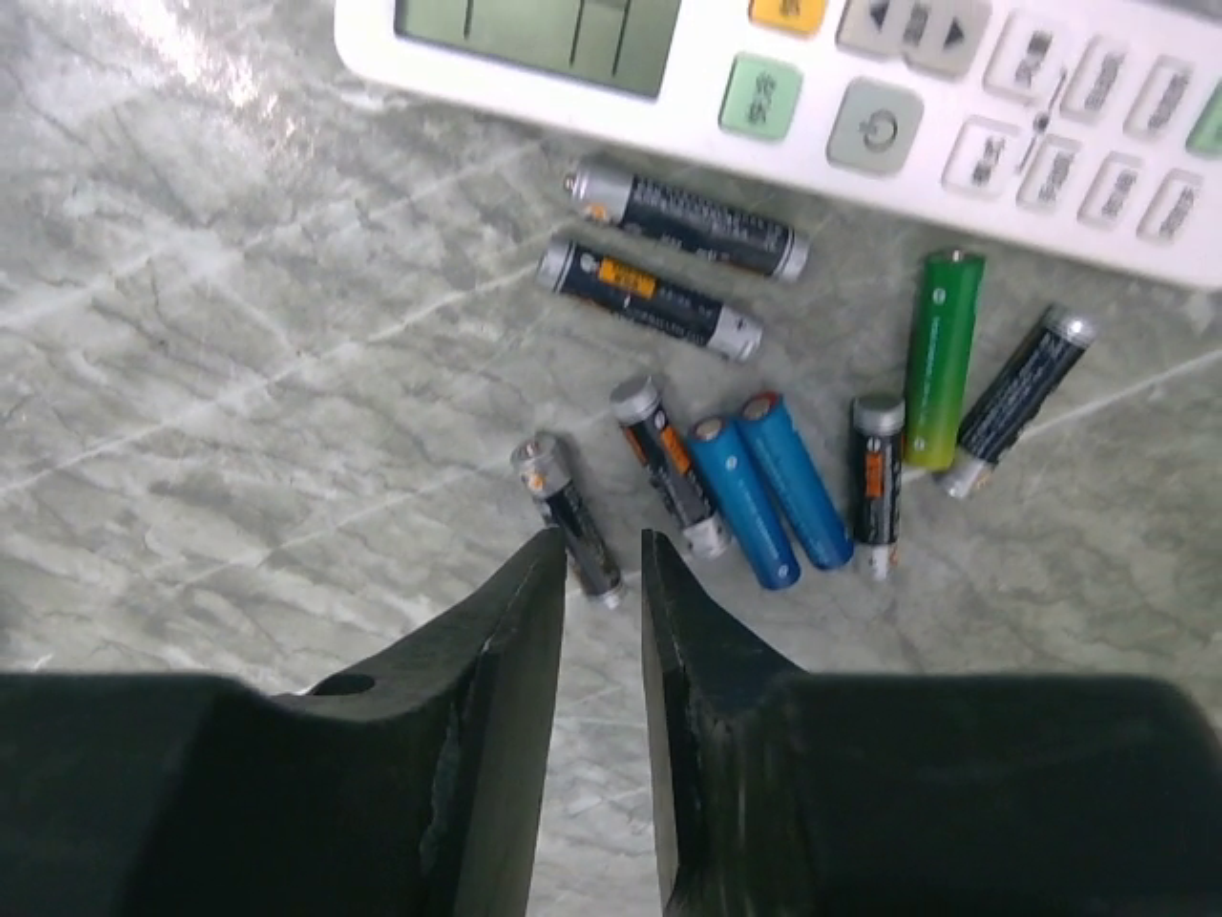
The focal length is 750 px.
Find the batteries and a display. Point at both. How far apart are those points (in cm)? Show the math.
Batteries: pixel (764, 459), depth ~ 15.1 cm
Display: pixel (545, 35), depth ~ 10.3 cm
Gap across the image ~ 7.0 cm
Depth gap = 15.1 - 10.3 = 4.8 cm
Total distance = sqrt(gap across the image**2 + depth gap**2) = sqrt(7.0**2 + 4.8**2) = 8.5 cm
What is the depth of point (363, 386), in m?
0.148
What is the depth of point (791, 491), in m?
0.154
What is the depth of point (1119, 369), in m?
0.155
